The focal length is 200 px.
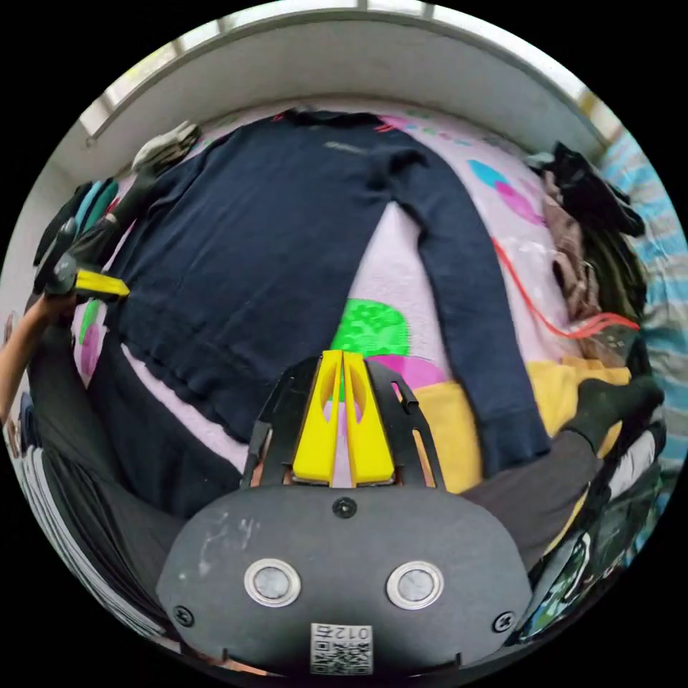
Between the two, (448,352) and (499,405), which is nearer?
(499,405)

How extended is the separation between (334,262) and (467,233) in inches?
10.29

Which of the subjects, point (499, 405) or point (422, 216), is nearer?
point (499, 405)

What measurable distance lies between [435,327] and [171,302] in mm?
445

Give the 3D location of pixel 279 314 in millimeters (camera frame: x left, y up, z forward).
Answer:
(92, 51, 272)

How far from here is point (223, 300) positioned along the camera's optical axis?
10.81 inches

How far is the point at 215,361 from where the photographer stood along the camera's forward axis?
0.857 feet

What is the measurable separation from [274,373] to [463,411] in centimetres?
24.6

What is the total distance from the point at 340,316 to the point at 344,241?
0.125 meters

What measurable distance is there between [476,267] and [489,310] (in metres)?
0.080

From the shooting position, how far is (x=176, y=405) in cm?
26.1

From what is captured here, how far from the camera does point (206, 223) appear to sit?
300 millimetres

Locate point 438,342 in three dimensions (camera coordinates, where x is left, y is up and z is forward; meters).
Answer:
(-0.135, 0.012, 0.276)

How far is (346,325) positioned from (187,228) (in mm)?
400

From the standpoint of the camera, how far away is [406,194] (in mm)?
306

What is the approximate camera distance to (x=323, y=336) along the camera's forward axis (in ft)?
0.882

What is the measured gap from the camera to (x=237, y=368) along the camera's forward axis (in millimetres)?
260

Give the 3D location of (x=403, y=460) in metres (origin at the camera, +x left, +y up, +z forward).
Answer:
(-0.020, -0.038, 0.062)

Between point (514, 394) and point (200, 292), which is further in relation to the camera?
point (200, 292)

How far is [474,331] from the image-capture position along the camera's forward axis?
270mm

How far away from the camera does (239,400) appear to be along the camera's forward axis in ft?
0.841
